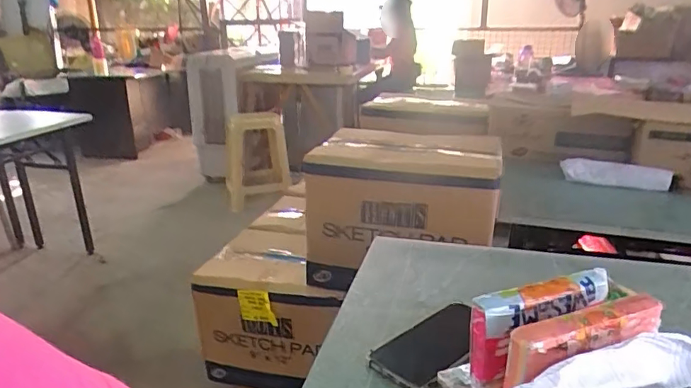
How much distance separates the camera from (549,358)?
41.2 centimetres

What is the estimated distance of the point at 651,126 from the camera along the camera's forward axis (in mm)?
1610

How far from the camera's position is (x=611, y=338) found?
0.430 m

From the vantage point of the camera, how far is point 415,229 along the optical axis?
1262mm

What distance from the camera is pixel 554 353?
0.416m

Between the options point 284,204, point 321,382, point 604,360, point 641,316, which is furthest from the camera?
point 284,204

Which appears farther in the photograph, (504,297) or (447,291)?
(447,291)

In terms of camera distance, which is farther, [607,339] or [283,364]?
[283,364]

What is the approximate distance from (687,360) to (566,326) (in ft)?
0.351

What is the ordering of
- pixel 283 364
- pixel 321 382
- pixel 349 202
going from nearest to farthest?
pixel 321 382 < pixel 349 202 < pixel 283 364

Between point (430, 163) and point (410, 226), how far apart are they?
0.177 m

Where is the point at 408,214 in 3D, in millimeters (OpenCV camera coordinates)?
(159, 52, 1257)

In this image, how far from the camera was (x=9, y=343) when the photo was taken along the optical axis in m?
0.207

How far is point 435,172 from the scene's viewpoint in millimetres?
1282

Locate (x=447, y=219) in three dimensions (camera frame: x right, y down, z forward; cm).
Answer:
(26.3, 6.6, 129.1)

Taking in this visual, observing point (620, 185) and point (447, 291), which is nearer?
point (447, 291)

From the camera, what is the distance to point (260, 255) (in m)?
1.663

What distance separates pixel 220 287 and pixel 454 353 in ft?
3.552

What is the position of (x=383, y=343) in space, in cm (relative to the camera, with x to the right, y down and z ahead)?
(4.4, 17.2, 58.1)

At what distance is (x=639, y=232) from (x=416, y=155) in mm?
623

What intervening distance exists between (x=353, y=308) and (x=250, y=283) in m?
0.827

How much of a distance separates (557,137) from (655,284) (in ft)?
3.999

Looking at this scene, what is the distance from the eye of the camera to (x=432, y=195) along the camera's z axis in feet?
4.103
